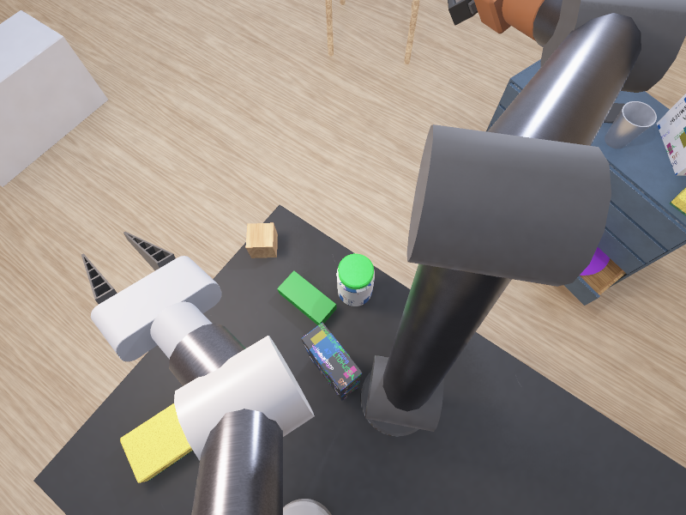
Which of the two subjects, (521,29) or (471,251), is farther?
(521,29)

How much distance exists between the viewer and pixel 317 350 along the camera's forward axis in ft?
1.819

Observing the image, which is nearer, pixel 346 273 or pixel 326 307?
pixel 346 273

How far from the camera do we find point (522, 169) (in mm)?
218

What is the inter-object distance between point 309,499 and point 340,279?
329 millimetres

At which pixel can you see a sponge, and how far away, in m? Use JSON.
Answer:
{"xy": [155, 445], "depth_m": 0.628}

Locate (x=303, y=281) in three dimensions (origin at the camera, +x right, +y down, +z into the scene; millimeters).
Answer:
(-70, 43, 733)

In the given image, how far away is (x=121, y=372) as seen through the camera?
1.479 metres

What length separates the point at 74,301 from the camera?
1586mm

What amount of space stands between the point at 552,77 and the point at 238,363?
1.025 ft

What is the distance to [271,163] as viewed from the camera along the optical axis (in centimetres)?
182.7

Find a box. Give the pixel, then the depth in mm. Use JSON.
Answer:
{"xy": [332, 360], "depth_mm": 549}

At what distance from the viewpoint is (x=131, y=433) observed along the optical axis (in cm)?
63.5

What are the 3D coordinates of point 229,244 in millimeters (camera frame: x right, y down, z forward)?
(-457, -53, 1675)

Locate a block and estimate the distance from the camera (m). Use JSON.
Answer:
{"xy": [307, 298], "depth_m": 0.721}

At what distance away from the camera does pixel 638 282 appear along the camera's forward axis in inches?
62.69

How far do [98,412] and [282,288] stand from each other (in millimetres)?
356

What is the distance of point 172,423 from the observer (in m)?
0.639

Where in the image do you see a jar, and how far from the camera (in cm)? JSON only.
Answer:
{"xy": [355, 280], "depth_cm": 65.3}

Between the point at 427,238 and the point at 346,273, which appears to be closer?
the point at 427,238

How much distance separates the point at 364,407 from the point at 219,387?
0.382 meters
